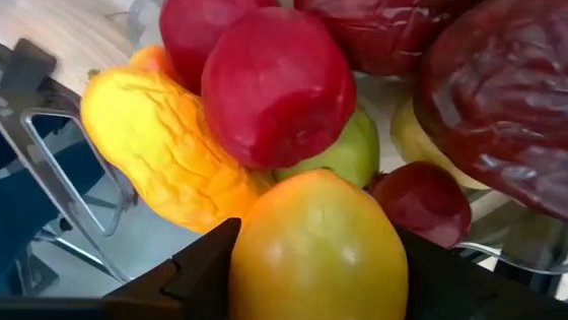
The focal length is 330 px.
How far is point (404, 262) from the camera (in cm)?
8.0
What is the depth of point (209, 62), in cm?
13.1
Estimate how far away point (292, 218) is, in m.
0.075
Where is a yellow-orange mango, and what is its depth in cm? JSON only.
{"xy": [317, 264], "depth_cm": 7.0}
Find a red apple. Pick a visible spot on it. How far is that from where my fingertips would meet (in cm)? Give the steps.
Where the fingertips would meet: pixel (308, 231), depth: about 10.9 cm
Red apple: pixel (275, 87), depth: about 11.5 cm
Ahead = object depth - fingertip depth = 11.5 - 10.9 = 0.6 cm
Right of the fingertips: about -1.1 cm
Down from the fingertips: about -4.9 cm
Distance = sqrt(ahead^2 + right^2 + down^2) = sqrt(0.6^2 + (-1.1)^2 + (-4.9)^2) = 5.1 cm
